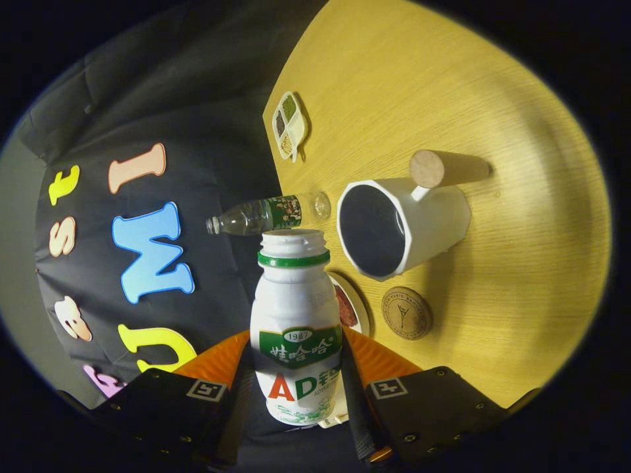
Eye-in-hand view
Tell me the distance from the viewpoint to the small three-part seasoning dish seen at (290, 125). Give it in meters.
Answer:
0.408
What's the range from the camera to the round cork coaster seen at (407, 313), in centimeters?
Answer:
22.9
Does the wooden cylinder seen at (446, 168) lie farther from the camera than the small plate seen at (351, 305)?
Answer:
nope
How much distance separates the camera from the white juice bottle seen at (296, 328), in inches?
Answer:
3.8
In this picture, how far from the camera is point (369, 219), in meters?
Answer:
0.150
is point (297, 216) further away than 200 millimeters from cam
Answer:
yep
